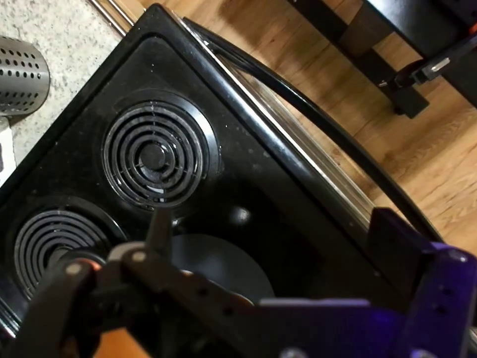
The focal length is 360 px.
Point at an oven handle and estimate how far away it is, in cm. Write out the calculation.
Position in the image: (223, 47)
Edge pixels: (212, 32), (431, 223)
Span in the image = √((431 - 212)² + (223 - 32)²) = 291 px
Actual span ≈ 41.6 cm
Distance = focal length × actual span / span in the image = 360 × 41.6 / 291 = 51.5 cm
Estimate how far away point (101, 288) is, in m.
0.110
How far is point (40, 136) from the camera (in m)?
0.608
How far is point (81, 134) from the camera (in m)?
0.537
